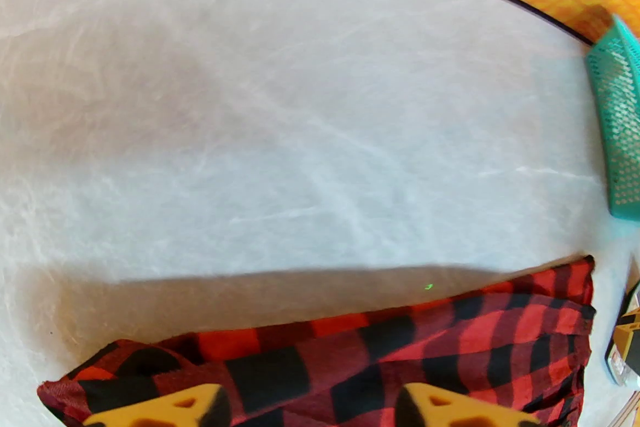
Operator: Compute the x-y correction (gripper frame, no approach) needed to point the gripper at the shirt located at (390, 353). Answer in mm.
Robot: Right by 68 millimeters and down by 106 millimeters.
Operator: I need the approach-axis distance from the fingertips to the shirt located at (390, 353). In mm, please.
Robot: 96 millimeters.
